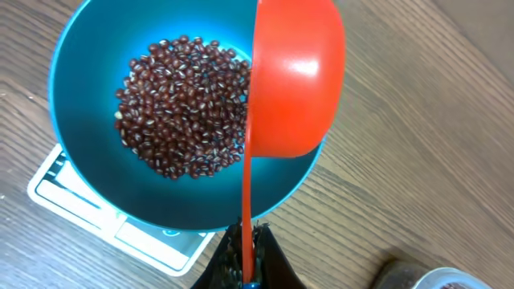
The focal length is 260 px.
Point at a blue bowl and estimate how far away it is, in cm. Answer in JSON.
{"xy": [81, 73], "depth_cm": 15.9}
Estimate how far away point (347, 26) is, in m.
0.298
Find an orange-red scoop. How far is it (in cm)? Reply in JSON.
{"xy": [297, 80], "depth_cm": 9.1}
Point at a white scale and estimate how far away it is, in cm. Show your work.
Pixel: (73, 201)
Opposite edges: (39, 169), (198, 258)
Size in the image = √((198 - 39)² + (258 - 169)²) = 182 px
Actual size ≈ 15.2 cm
Distance from the camera = focal length · actual size / size in the image = 260 · 15.2 / 182 = 21.7 cm
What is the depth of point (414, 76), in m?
0.320
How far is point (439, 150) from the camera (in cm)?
32.8
